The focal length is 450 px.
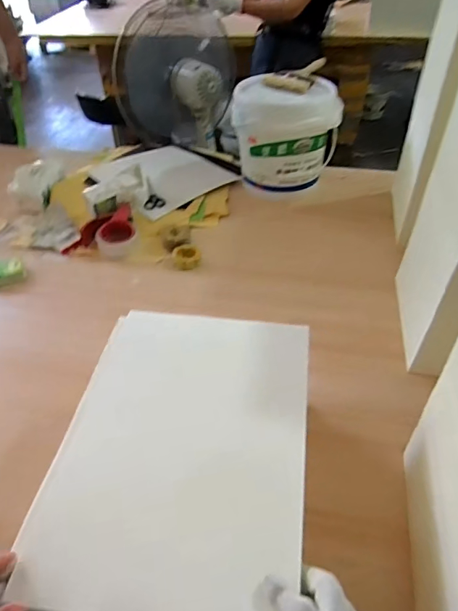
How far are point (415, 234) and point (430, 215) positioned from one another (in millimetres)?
69

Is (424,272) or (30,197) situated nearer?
(424,272)

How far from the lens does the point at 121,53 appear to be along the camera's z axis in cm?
126.0

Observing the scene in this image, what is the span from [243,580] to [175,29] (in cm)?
141.2

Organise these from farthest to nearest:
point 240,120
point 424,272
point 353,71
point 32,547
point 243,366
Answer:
point 353,71 → point 240,120 → point 424,272 → point 243,366 → point 32,547

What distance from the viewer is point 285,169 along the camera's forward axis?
1.12 m

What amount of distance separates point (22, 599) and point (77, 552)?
0.06 metres

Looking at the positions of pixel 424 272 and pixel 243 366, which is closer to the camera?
pixel 243 366

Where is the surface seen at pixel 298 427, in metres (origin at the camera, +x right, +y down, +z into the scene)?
(0.080, 0.140, 0.516)

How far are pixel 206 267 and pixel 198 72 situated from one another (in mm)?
664

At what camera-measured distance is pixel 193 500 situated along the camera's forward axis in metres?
0.48

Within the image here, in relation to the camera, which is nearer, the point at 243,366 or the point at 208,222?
the point at 243,366

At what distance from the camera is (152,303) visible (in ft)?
3.24

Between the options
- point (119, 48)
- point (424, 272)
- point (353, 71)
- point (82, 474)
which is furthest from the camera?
point (353, 71)

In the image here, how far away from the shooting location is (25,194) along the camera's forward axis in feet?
3.78

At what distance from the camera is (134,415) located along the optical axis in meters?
0.54

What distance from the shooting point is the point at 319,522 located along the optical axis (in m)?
0.64

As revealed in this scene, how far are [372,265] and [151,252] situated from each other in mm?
507

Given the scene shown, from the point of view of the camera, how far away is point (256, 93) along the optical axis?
1081 mm

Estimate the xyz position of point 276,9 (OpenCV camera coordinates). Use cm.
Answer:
(19.0, -118.7, 179.7)

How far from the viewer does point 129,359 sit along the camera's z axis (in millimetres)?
595

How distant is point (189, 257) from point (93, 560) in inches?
26.86

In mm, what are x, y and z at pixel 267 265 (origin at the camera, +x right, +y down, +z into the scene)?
(92, -95, 1059)
